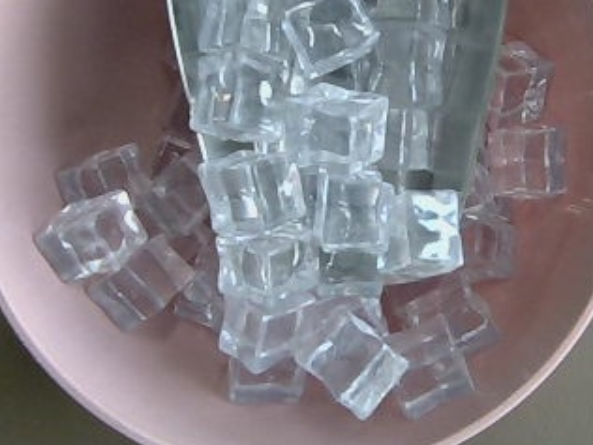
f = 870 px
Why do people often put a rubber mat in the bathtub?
To avoid slipping
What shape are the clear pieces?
Roughly cube-shaped
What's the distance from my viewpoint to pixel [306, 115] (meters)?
0.254
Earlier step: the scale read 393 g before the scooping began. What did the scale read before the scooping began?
393 g
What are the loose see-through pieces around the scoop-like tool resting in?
A pink bowl
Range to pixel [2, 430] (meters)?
0.360
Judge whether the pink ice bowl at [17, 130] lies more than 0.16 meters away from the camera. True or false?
True
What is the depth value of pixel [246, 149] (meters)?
0.265
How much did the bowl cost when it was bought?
Can't tell from the photo
